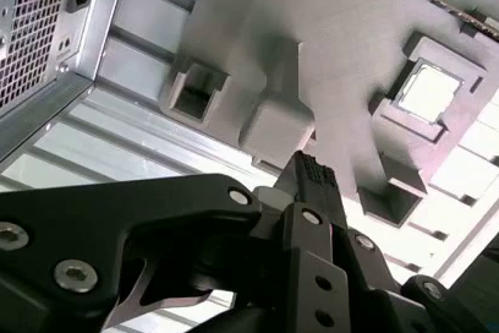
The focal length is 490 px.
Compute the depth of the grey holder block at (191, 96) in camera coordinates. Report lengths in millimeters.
342 millimeters

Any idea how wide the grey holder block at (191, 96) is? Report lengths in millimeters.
35 millimeters

